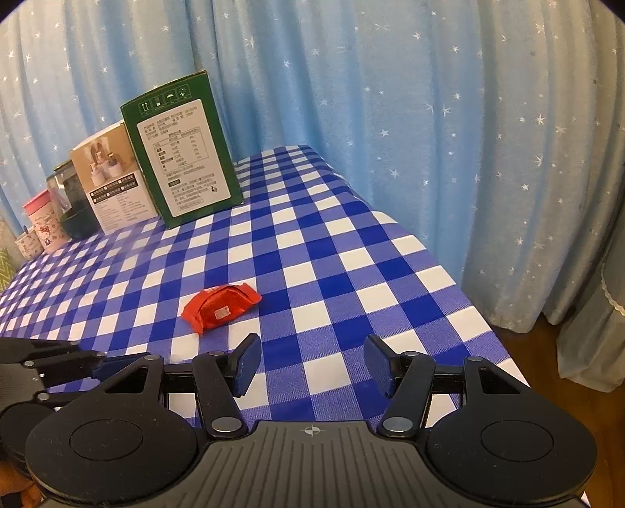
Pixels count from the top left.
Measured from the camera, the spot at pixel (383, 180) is 28.0in away.
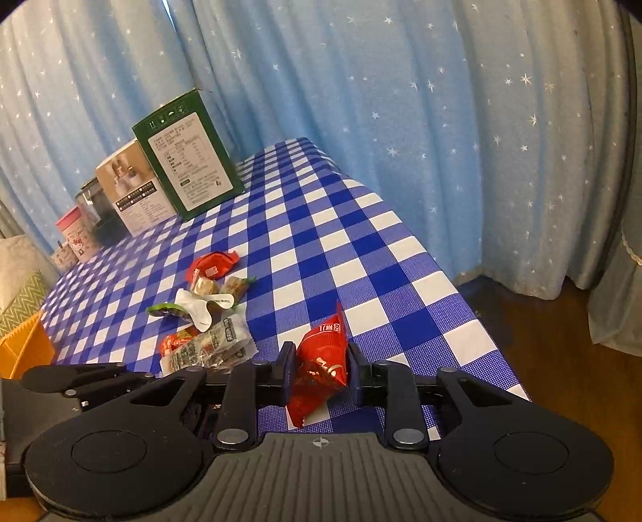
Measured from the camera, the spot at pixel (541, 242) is 31.1in away.
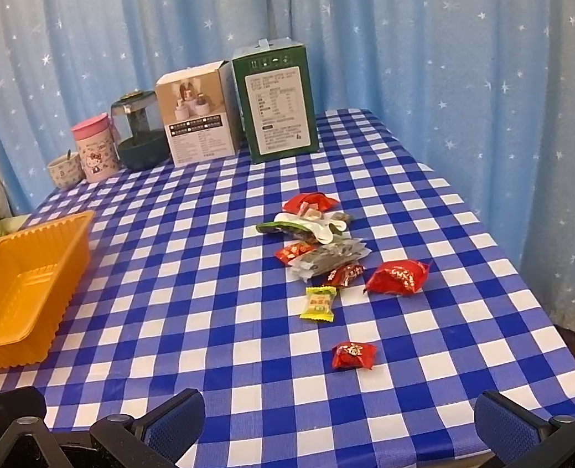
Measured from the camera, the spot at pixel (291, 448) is 11.0in away.
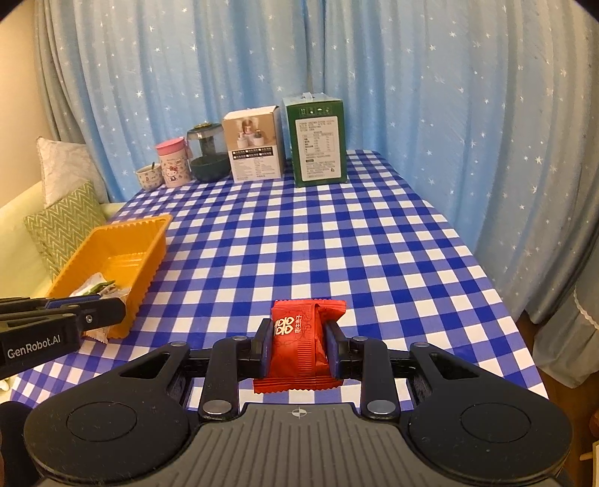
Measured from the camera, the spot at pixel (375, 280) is 15.5in away.
